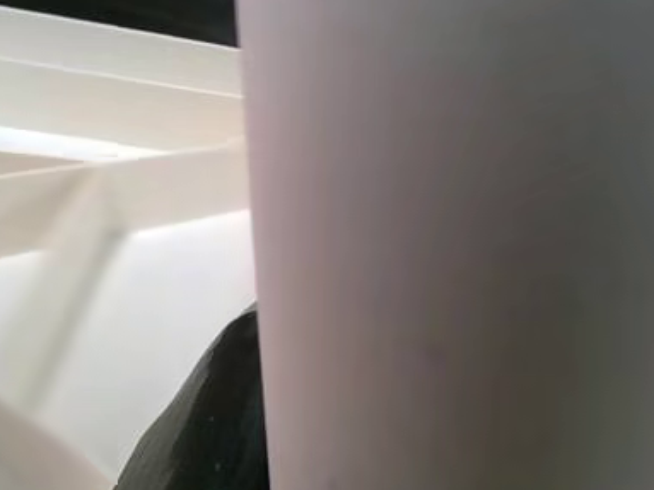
Depth of the leg located at (562, 241) from the viewer (cm)? 4.5 centimetres
Depth to point (521, 402), please. In cm, please. 5.0 centimetres
How far is point (543, 253) from where the picture was taken (cm)? 4.6 centimetres
